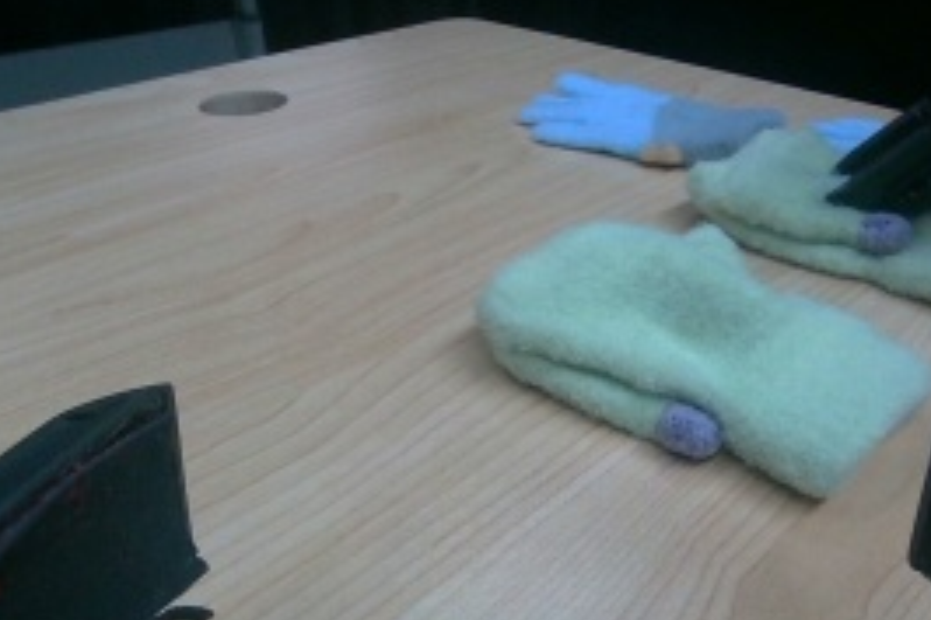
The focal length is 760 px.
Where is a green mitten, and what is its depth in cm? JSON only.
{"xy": [631, 320], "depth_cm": 20.4}
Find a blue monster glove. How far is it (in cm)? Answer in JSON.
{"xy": [600, 117], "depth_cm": 37.9}
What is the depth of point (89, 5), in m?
1.691
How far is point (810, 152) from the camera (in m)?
0.292
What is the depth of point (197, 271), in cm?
27.1
